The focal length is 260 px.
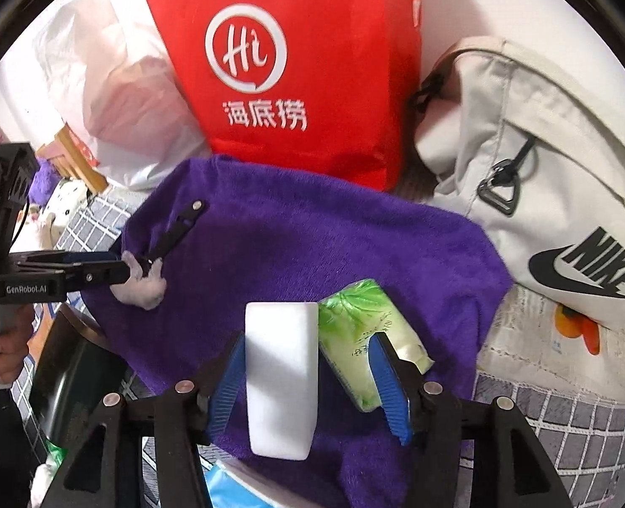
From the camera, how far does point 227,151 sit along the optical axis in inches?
10.87

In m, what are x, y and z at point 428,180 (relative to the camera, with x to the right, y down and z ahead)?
(0.126, -0.081, 0.255)

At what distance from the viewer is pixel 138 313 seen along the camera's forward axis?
0.198m

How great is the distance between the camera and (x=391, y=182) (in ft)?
0.726

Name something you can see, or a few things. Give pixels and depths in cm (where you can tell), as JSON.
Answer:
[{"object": "purple towel", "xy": [304, 245], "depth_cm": 22.3}, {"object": "white sponge block", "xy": [280, 376]}, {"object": "blue pack", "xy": [253, 498]}, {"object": "beige Nike bag", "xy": [535, 161]}, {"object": "green tissue pack", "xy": [367, 334]}]

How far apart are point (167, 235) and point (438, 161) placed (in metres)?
0.273

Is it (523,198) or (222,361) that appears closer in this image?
(222,361)

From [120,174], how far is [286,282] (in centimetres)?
29.4

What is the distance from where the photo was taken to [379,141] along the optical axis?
0.596ft

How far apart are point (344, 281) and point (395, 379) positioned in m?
0.122

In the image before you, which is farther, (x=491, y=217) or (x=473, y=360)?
(x=491, y=217)

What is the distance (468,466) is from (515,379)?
0.075 meters

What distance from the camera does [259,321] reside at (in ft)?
0.373

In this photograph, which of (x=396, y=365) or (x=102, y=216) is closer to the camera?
(x=396, y=365)

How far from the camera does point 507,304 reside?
0.565 ft

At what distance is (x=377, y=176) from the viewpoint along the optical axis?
0.211 metres

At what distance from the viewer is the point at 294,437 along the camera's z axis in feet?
0.302

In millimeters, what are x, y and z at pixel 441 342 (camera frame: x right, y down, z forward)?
(82, 55, 143)
